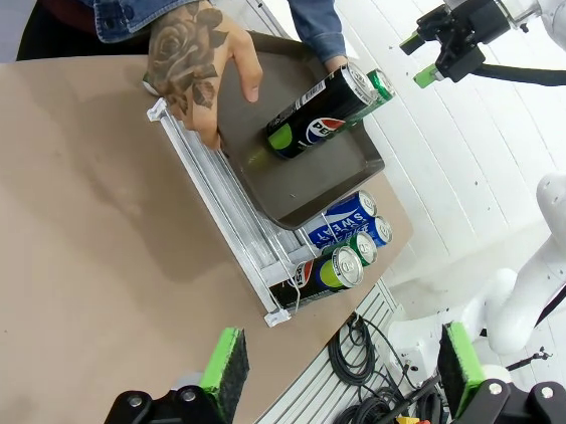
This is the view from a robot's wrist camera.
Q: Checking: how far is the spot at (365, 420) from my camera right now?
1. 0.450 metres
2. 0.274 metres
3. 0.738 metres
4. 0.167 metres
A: 3
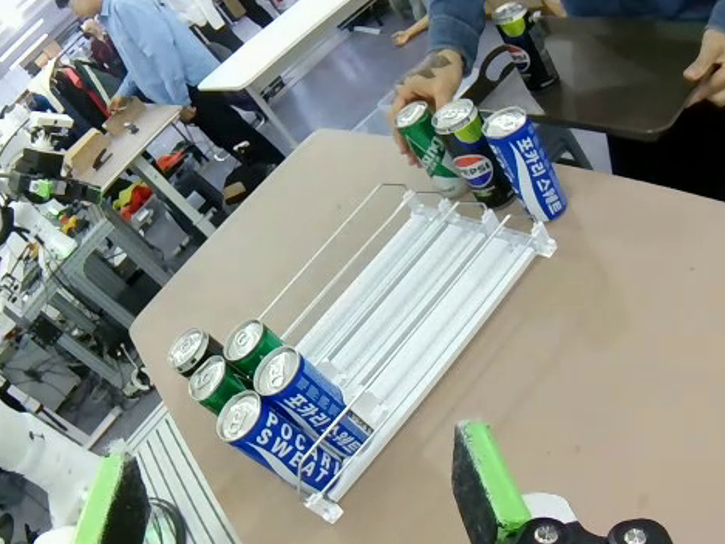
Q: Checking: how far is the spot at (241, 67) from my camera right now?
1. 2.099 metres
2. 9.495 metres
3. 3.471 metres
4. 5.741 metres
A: 1
